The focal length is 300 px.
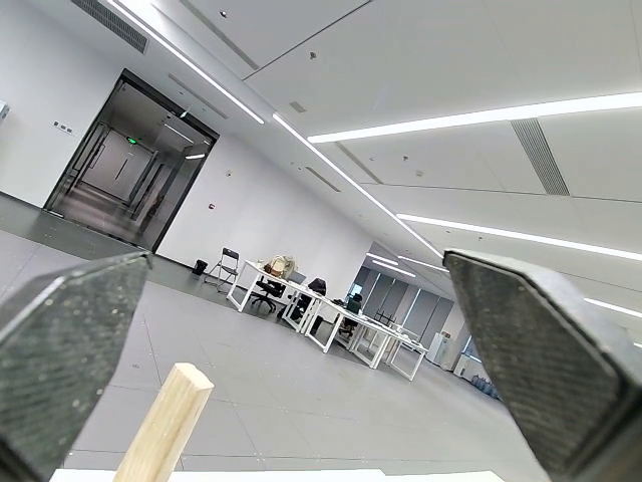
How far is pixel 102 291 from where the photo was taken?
0.071m

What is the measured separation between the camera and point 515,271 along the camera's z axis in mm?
65

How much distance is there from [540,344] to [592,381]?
0.010 m

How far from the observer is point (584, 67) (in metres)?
1.668

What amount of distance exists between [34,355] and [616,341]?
3.75 inches

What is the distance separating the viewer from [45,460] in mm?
53

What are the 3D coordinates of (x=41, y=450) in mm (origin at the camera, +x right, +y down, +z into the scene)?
(-48, 36, 52)

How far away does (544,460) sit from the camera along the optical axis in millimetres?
58

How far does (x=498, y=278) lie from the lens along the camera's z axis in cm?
7.0

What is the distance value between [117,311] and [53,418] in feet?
0.090

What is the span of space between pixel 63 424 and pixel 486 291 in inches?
3.71

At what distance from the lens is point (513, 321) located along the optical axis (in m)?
0.065

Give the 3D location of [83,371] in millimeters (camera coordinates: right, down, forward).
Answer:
(-47, 25, 63)

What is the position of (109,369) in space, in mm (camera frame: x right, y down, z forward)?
(-49, 29, 73)

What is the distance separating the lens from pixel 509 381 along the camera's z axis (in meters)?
0.068

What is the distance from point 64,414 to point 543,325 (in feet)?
0.302

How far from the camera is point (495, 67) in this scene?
6.316ft
